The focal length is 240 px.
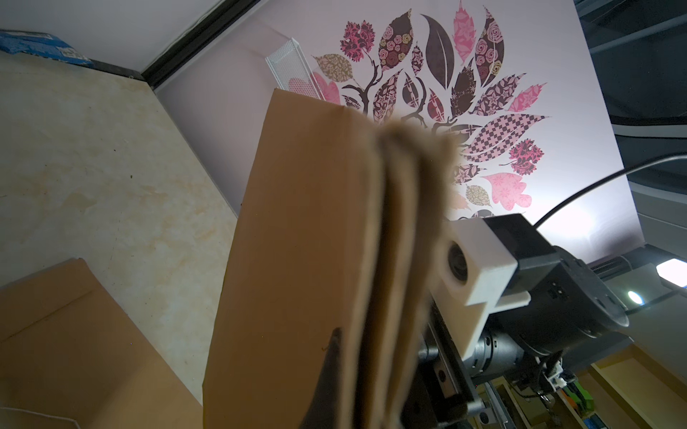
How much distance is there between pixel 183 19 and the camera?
531mm

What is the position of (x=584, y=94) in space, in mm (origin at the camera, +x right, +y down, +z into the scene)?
(566, -247, 569)

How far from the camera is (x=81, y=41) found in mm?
440

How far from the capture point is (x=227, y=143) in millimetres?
662

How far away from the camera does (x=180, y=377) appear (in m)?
0.36

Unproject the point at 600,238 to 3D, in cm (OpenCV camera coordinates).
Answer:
(69.3, 8.3, 65.3)

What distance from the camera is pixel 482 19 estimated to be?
0.55m

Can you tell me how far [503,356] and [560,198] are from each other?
638 millimetres

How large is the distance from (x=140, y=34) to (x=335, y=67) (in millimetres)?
414

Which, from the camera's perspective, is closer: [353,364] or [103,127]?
[353,364]

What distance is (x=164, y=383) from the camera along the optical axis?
334 millimetres

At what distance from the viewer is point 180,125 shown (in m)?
0.65

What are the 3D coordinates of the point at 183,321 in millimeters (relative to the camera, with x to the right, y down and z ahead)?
(-270, 180, 397)

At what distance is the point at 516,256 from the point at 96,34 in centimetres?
71.8

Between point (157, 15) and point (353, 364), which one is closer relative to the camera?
point (353, 364)

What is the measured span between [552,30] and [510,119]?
19.1 cm

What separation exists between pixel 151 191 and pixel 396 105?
0.57 meters

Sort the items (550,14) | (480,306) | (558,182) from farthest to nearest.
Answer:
(558,182), (550,14), (480,306)

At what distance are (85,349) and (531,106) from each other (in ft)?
2.97

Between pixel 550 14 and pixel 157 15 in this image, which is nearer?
pixel 157 15

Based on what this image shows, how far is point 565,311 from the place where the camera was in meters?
0.17

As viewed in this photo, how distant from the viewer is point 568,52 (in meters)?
0.55

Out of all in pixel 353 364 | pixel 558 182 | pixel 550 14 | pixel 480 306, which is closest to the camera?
pixel 353 364
